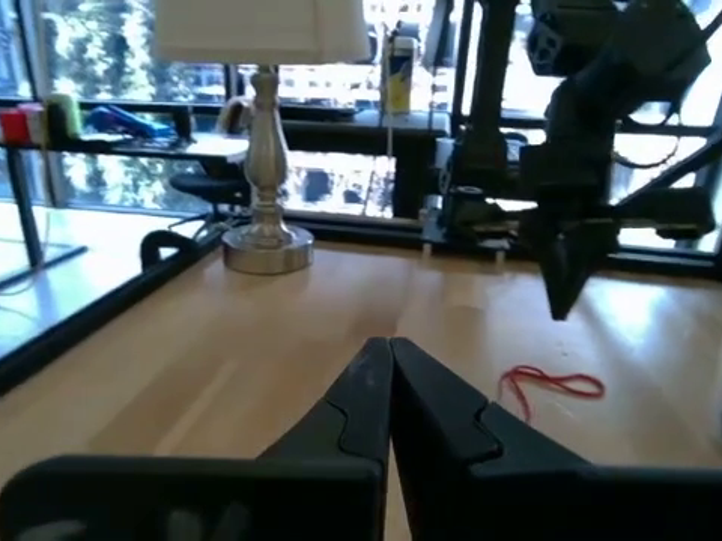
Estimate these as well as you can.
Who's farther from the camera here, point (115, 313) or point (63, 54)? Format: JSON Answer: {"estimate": "point (63, 54)"}
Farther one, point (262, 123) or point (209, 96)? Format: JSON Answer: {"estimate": "point (209, 96)"}
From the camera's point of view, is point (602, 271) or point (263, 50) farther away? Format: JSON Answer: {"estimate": "point (602, 271)"}
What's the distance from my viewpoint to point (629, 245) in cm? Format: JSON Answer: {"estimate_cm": 76.3}
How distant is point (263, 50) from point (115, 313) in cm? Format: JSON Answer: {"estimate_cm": 32.9}
